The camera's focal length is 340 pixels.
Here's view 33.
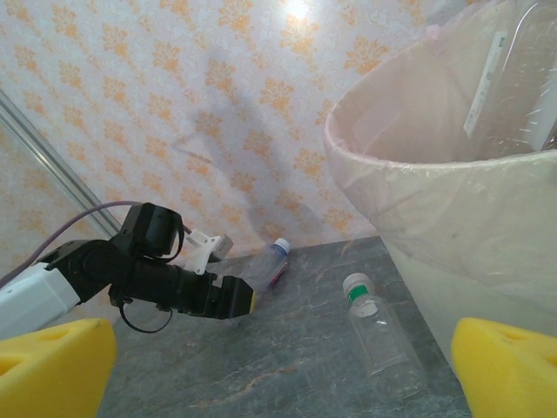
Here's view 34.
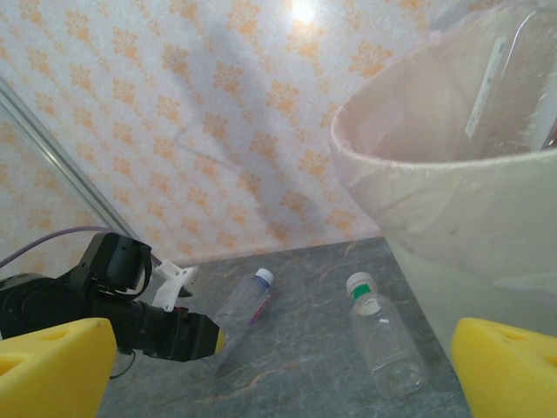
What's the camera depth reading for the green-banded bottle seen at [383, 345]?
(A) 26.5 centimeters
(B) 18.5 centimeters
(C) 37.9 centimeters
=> (C) 37.9 centimeters
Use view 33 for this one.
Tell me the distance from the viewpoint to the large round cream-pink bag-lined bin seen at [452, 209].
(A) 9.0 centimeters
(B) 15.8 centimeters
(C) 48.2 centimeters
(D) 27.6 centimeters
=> (B) 15.8 centimeters
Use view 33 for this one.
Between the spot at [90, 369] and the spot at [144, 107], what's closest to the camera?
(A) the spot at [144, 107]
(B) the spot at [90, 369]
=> (B) the spot at [90, 369]
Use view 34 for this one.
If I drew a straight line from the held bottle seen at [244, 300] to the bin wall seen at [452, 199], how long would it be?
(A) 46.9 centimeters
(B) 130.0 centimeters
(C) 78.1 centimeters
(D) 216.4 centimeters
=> (A) 46.9 centimeters
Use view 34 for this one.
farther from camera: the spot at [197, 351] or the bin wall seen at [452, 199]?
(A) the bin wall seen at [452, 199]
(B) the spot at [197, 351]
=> (B) the spot at [197, 351]
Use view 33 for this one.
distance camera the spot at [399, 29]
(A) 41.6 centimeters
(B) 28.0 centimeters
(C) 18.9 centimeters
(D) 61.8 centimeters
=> (A) 41.6 centimeters
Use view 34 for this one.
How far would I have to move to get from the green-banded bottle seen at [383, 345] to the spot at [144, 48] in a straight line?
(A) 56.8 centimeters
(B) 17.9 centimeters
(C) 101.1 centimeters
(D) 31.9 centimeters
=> (A) 56.8 centimeters
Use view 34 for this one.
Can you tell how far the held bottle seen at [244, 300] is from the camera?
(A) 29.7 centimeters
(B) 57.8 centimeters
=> (B) 57.8 centimeters
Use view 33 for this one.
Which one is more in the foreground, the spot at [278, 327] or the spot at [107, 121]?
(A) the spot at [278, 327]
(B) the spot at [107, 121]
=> (A) the spot at [278, 327]
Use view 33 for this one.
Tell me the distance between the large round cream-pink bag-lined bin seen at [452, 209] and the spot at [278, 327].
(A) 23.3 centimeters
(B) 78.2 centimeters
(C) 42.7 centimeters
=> (C) 42.7 centimeters
